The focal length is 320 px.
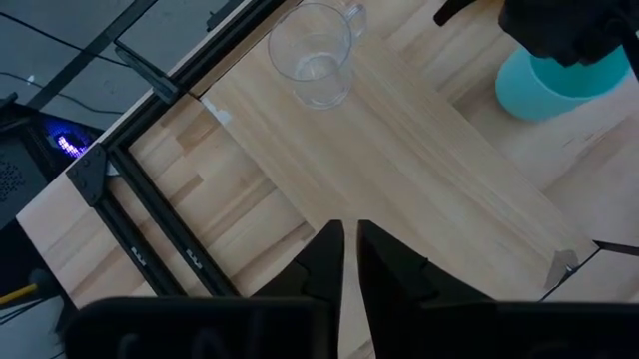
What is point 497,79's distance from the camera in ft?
1.200

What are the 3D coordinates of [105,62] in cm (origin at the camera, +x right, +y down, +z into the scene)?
(-88.1, -49.2, 130.1)

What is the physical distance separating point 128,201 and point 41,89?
134.2cm

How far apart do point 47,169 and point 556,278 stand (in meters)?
0.870

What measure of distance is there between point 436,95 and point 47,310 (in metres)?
1.549

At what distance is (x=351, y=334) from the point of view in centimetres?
37.5

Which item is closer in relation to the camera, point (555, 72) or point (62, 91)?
point (555, 72)

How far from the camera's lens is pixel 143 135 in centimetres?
43.2

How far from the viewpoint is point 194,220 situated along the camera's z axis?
0.413m

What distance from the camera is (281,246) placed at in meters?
0.395

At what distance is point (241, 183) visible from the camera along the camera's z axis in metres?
0.408

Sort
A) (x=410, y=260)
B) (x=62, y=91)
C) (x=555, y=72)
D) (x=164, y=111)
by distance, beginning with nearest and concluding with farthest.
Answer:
(x=410, y=260)
(x=555, y=72)
(x=164, y=111)
(x=62, y=91)

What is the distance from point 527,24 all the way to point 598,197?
10.30 inches

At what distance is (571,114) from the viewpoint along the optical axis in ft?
1.195

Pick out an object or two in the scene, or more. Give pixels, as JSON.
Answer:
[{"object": "tiny clear glass cup", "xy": [315, 58]}]

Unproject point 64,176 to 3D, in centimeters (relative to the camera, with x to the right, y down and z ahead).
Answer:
(-34.4, -0.9, 42.7)

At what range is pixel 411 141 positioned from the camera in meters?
0.343

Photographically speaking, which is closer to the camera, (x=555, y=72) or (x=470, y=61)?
(x=555, y=72)
